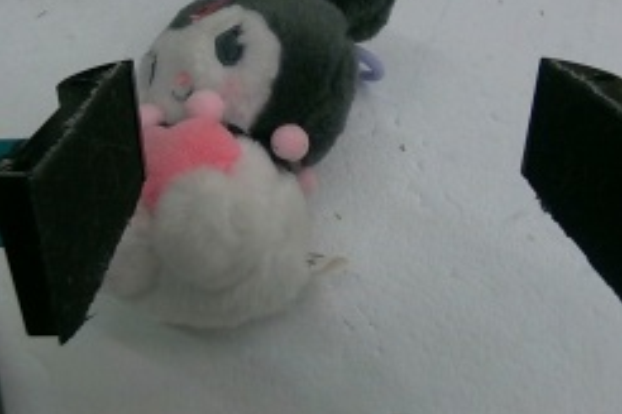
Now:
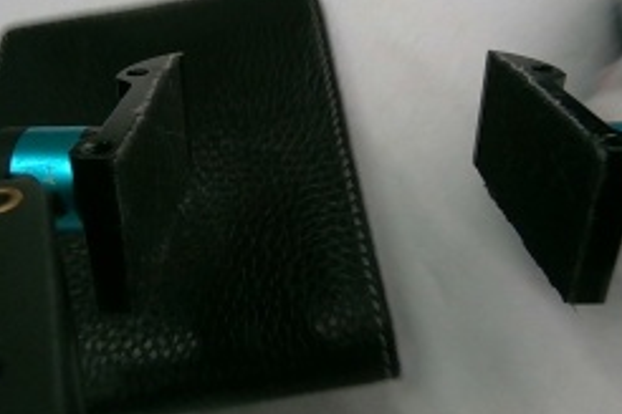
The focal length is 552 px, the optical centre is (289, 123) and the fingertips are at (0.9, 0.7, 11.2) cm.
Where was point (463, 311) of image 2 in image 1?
[67, 376]
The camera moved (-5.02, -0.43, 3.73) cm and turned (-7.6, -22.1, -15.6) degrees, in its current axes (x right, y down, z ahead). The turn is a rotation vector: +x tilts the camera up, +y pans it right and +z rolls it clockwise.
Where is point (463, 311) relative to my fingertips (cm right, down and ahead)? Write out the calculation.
Match in image 1: (67, 376)
Lens distortion: small
Without the rotation = (67, 376) rotated by (7.6, 22.1, 15.6) degrees = (251, 242)
Shift in x = 251 - 463 = -212 px
Pixels from centre = 251 - 289 = -38 px
Depth = (focal length * move right - pixels from centre * move ahead) / shift = (552 * (-5.02) - (-38) * 3.73) / (-212) = (-2771.04 - (-141.74)) / (-212) = -2629.3 / (-212) = 12.4 cm
Right of the camera = (x - centre x) * depth / focal length = (463 - 289) * 12.4 / 552 = 3.9 cm
Down from the camera = (y - centre y) * depth / focal length = (311 - 123) * 12.4 / 552 = 4.2 cm
From the fingertips = (right, down, depth) - fingertips = (3.9, 4.2, 12.4) - (0.9, 0.7, 11.2) = (3.0, 3.5, 1.2) cm
If I closed now, would that point be between the fingertips? no
